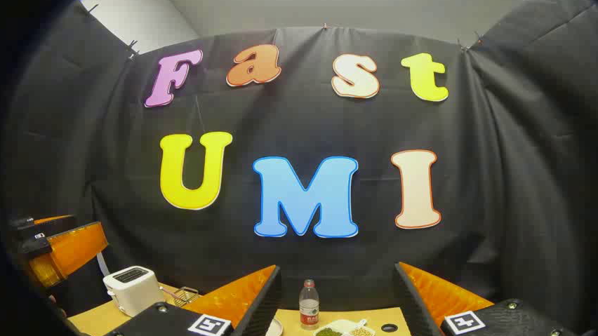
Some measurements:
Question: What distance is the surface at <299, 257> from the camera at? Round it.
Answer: About 71 cm

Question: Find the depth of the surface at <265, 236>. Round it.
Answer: About 73 cm

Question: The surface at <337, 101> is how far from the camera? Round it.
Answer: About 79 cm

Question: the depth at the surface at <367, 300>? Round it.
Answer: About 66 cm

